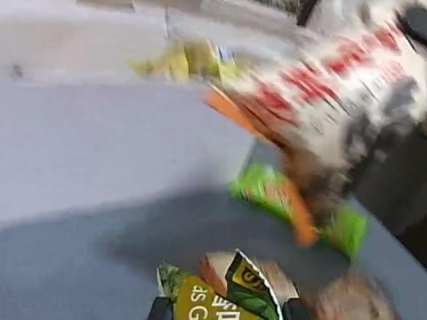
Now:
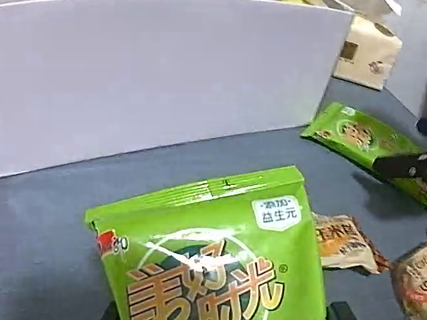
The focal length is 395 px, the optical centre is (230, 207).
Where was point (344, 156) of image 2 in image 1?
[268, 210]
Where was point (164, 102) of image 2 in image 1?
[118, 167]
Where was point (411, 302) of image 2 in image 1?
out of view
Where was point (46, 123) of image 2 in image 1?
[20, 182]
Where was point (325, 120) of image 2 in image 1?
[248, 179]
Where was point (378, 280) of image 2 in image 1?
hidden
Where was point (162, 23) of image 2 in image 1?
[123, 101]
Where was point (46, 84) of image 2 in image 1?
[24, 149]
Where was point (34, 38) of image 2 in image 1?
[20, 109]
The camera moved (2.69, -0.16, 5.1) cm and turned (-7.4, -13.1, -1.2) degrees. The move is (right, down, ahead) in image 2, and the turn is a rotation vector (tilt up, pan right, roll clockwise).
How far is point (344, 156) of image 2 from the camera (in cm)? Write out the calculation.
Same point in image 1: (268, 210)
Lens distortion: too large to triangulate
Depth by eye ≈ 33.9 cm
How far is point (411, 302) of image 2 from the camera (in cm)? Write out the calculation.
Same point in image 1: out of view, so can't triangulate
Depth by eye ≈ 22.1 cm
